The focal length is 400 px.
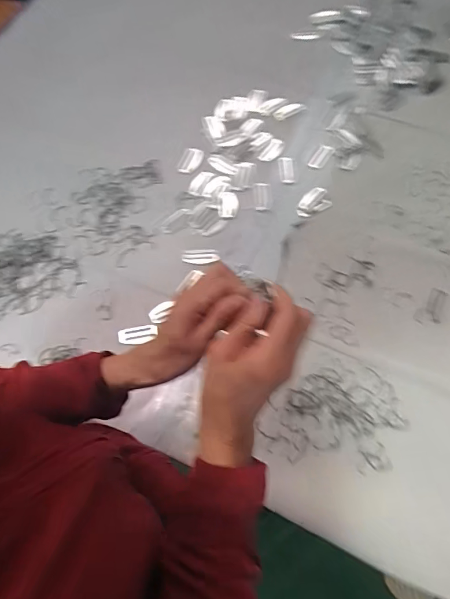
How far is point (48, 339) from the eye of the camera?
2.196 feet

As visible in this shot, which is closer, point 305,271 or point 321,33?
point 305,271

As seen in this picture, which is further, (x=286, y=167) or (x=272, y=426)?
(x=286, y=167)

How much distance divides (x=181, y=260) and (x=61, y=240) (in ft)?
0.74

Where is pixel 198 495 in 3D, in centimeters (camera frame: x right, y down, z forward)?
(-2.0, 14.7, 30.1)

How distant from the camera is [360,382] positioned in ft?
2.11

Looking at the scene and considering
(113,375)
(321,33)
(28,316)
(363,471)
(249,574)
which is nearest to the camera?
(249,574)

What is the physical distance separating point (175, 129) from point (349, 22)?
1.529ft

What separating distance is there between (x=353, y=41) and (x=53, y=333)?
839 mm

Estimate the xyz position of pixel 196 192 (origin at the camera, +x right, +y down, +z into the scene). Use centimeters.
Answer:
(-5.4, -20.3, 76.3)

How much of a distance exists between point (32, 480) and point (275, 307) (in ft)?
0.67

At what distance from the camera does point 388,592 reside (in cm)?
114.4

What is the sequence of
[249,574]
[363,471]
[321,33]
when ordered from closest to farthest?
[249,574]
[363,471]
[321,33]

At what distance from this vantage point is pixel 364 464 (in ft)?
1.95

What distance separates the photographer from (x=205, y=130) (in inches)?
32.19

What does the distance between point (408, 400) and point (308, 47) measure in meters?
0.78

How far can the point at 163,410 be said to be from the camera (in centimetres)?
64.1

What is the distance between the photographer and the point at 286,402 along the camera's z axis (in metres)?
0.63

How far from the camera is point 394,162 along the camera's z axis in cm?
77.4

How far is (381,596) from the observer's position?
114.9cm

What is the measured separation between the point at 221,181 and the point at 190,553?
0.63 m

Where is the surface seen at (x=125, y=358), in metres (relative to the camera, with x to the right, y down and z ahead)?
(-0.093, 0.055, 0.373)
